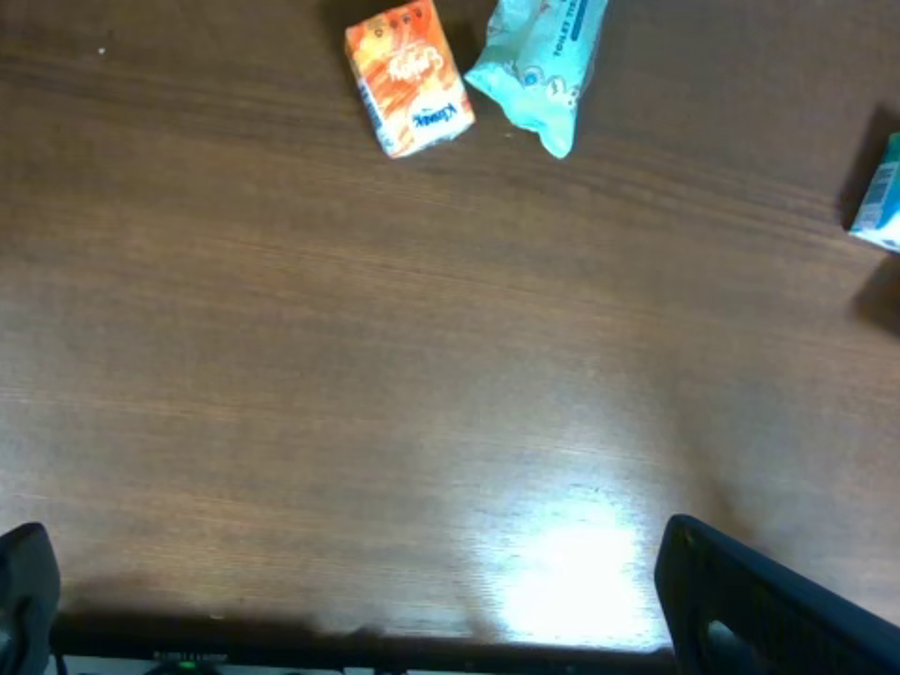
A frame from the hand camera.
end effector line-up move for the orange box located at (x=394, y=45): 0.02 meters to the right, 0.07 meters up.
